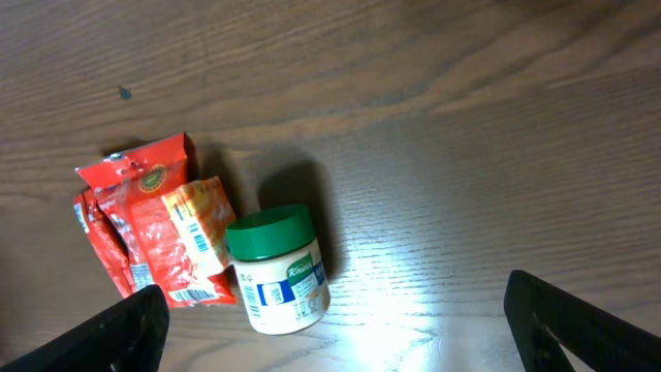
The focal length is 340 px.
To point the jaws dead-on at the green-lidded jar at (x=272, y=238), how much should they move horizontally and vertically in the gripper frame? left 0.039 metres; down 0.059 metres
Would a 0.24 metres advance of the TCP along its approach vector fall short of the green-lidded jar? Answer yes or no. no
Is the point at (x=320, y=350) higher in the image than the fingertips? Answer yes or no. no
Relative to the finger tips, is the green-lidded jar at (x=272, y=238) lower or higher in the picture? higher
